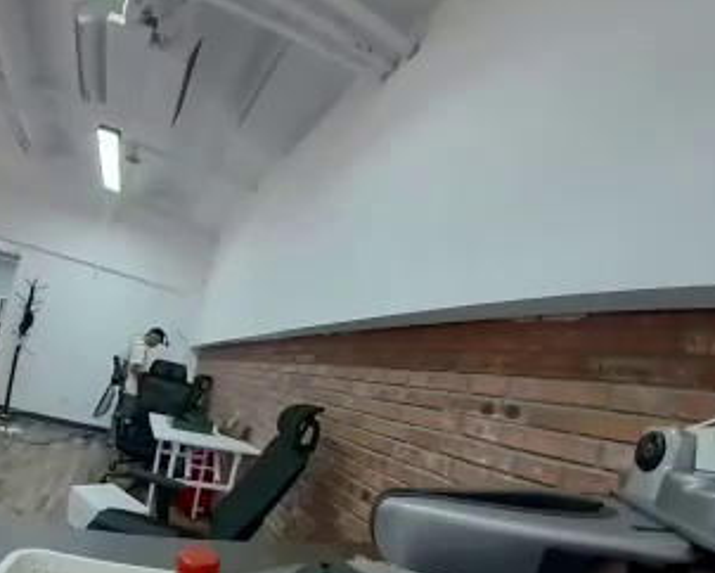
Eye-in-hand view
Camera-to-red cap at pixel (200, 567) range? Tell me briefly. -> Looks like 0.18 m.
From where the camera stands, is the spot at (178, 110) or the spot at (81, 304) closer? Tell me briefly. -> The spot at (178, 110).
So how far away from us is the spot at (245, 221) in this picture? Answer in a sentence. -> I'd estimate 3.74 m.
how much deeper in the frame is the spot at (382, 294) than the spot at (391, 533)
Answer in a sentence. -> The spot at (382, 294) sits 1.10 m further back.
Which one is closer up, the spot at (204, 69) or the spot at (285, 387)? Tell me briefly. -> The spot at (285, 387), by the look of it.
